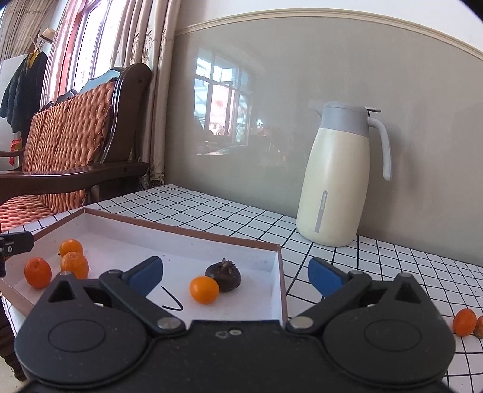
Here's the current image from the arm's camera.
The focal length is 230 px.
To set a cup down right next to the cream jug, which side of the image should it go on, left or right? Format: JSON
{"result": "right"}
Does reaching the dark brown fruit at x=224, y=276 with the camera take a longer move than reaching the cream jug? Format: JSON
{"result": "no"}
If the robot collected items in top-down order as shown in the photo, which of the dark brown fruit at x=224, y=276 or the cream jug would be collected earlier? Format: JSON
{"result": "the cream jug"}
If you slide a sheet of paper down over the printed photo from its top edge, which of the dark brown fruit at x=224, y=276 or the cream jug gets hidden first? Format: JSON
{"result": "the cream jug"}
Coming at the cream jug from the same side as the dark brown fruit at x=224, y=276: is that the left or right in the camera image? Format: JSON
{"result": "left"}
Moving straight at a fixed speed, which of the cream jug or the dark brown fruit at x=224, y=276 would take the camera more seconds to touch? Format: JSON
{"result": "the cream jug"}
